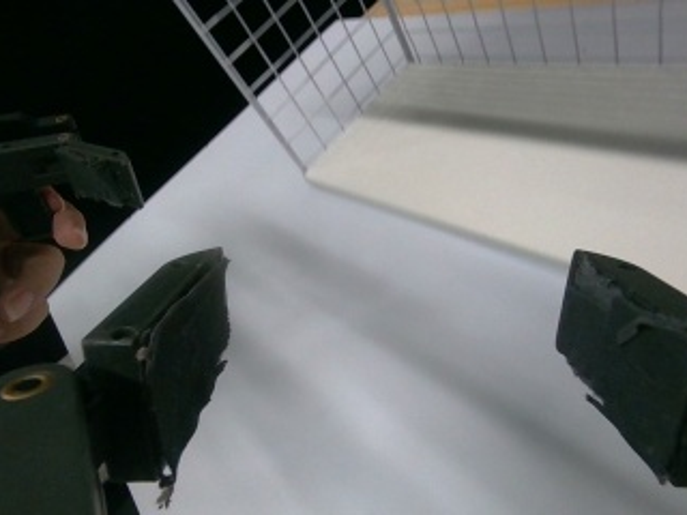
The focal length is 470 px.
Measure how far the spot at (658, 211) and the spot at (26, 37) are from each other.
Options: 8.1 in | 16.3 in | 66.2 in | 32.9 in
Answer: 32.9 in
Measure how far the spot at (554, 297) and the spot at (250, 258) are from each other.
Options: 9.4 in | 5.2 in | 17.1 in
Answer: 9.4 in
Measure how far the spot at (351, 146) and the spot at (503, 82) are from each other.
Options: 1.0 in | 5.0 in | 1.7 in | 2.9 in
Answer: 5.0 in
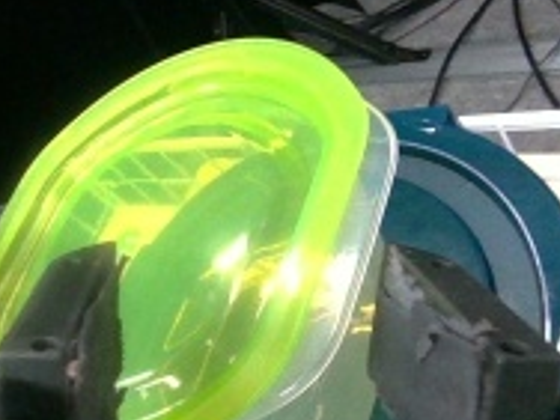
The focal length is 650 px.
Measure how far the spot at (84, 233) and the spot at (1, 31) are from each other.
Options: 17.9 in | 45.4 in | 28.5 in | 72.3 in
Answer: 45.4 in
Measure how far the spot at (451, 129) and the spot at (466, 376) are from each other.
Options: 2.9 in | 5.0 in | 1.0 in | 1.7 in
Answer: 5.0 in
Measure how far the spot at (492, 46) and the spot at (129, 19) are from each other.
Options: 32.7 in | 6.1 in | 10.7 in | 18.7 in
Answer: 32.7 in
